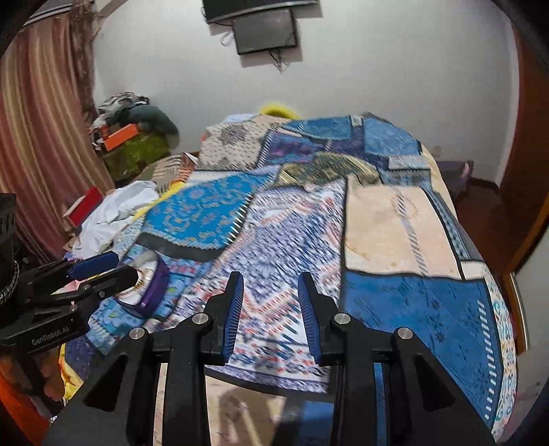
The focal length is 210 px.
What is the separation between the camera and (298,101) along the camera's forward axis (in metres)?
1.264

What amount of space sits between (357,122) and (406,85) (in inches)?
33.30

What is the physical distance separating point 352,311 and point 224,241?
223 millimetres

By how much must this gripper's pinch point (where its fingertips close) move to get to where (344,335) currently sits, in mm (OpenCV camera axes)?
(28, 4, -61)

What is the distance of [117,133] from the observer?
45.33 inches

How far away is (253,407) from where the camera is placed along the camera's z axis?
0.353 ft

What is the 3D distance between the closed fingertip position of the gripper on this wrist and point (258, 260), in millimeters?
99

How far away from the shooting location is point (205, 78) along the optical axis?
124.0cm

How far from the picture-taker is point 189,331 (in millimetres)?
69

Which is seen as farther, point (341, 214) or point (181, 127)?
point (181, 127)

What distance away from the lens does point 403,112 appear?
109.2 cm

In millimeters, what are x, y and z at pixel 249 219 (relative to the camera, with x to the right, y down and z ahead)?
(-30, -13, 348)

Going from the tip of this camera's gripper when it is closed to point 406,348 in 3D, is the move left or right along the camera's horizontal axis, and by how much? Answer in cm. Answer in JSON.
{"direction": "right", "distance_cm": 4.8}

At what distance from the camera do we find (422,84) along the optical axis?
0.890 metres

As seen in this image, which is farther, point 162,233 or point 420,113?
point 420,113

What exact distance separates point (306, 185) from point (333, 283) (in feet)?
0.755

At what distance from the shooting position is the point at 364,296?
0.180 m

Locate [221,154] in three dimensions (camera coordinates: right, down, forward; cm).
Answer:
(-14.9, -23.3, 64.6)

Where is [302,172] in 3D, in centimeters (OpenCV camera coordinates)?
(8.0, -12.4, 46.5)

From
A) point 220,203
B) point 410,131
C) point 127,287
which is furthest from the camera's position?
point 410,131

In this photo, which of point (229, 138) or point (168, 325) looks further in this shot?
point (229, 138)

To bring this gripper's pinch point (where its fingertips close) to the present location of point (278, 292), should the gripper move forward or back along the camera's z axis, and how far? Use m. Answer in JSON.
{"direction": "forward", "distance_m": 0.068}

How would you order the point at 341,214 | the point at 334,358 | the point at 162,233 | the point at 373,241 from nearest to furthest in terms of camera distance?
the point at 334,358
the point at 373,241
the point at 341,214
the point at 162,233

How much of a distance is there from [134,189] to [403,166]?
1128 millimetres

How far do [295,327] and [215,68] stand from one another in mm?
1637

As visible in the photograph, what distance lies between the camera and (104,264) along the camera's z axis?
6.44 inches

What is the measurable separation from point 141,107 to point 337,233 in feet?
5.704
